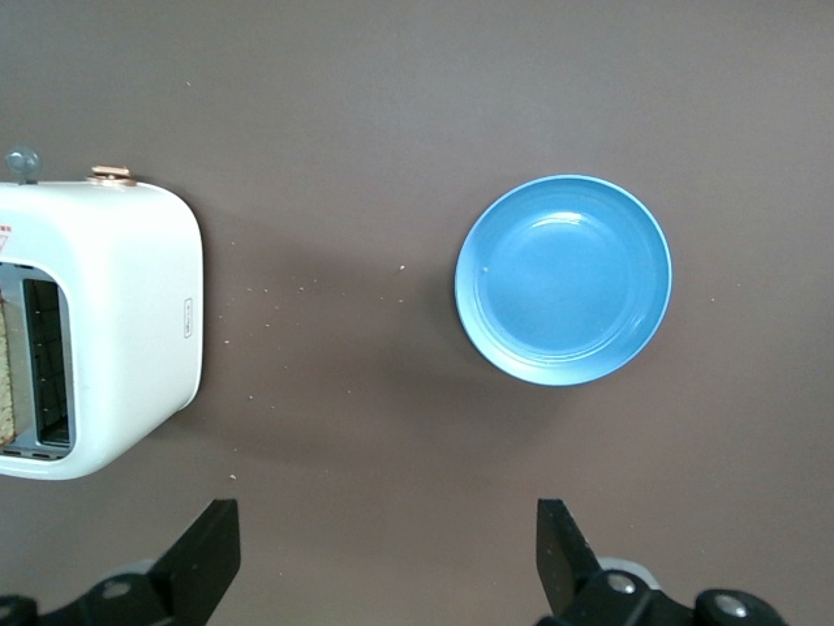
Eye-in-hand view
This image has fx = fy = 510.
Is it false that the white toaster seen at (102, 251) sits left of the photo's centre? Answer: No.
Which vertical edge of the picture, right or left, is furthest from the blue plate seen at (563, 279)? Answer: Left.
